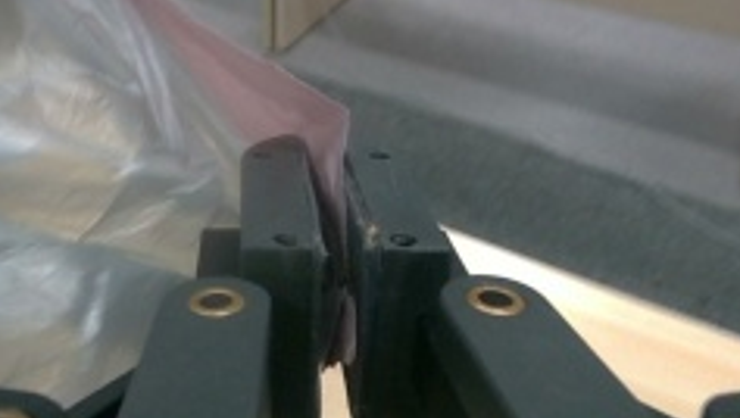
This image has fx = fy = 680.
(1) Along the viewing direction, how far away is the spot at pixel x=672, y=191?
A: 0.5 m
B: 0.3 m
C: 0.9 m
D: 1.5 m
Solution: D
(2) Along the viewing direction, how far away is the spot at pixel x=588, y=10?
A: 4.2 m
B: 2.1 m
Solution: B
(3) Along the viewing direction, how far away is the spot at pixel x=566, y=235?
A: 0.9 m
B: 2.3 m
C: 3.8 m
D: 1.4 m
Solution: D
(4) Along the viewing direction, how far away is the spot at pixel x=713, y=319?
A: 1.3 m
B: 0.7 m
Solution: A
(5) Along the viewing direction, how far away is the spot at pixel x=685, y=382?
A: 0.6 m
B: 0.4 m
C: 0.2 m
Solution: B
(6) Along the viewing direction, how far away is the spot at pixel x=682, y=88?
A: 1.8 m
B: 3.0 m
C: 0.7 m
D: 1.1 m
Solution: A
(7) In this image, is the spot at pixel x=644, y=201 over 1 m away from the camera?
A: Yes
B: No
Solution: A
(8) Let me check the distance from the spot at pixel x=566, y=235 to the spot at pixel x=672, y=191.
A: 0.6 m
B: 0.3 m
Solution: B
